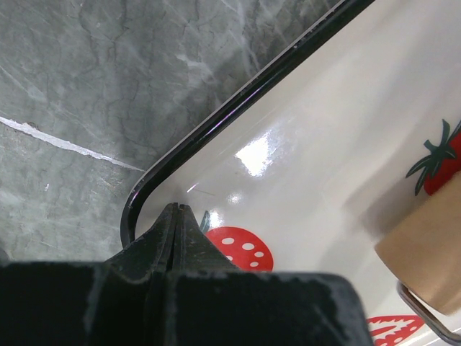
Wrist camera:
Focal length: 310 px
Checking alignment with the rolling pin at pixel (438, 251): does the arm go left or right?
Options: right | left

right

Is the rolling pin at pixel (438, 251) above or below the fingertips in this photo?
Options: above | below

below

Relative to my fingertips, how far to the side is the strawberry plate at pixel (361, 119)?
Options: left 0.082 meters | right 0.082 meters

right 0.082 meters

